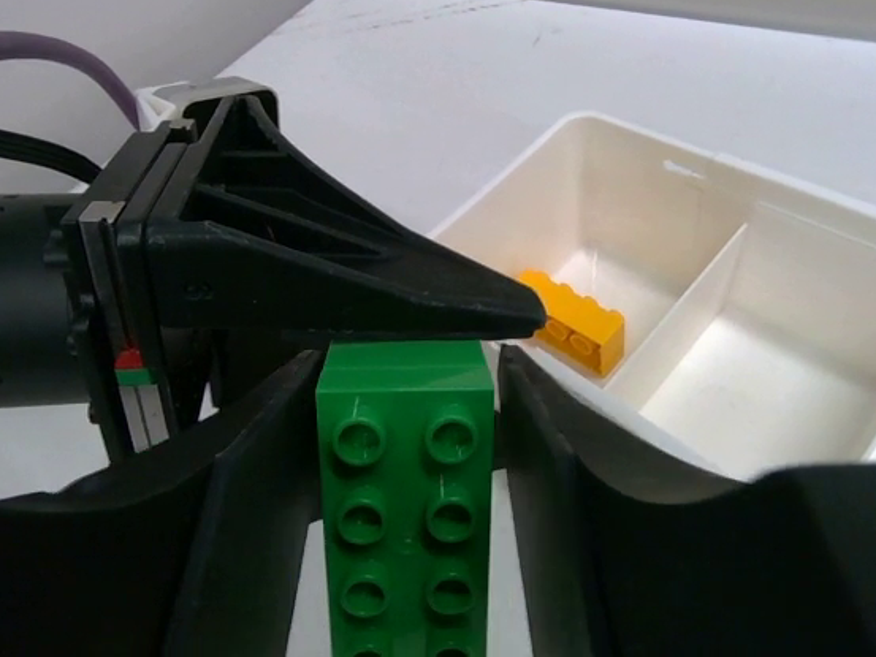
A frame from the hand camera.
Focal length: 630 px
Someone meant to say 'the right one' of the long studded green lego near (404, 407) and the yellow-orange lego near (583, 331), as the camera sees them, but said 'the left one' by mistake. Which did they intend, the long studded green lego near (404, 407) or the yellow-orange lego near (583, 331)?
the yellow-orange lego
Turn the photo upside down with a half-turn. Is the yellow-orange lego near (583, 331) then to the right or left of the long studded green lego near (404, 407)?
left
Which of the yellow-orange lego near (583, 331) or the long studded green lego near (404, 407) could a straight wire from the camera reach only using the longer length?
the yellow-orange lego
